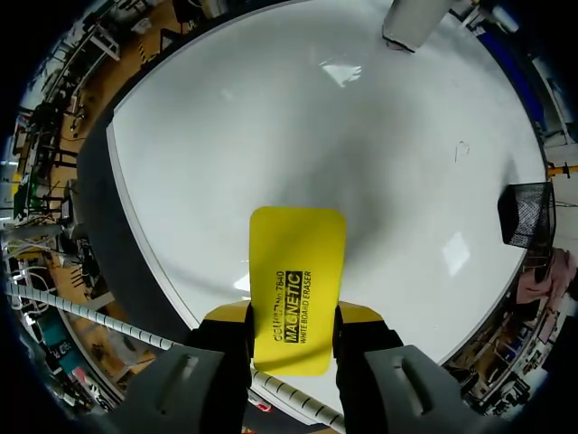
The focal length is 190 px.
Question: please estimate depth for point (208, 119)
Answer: ~5.8 in

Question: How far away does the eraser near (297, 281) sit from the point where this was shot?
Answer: ~3.5 in

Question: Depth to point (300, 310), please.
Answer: ~3.4 in

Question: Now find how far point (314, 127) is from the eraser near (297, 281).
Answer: ~4.9 in

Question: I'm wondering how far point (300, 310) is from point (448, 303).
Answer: ~7.9 in

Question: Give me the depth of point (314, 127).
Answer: ~5.8 in

